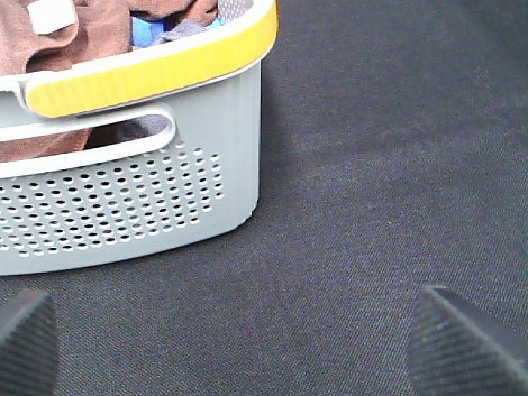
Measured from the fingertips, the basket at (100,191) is 25.1 cm away.
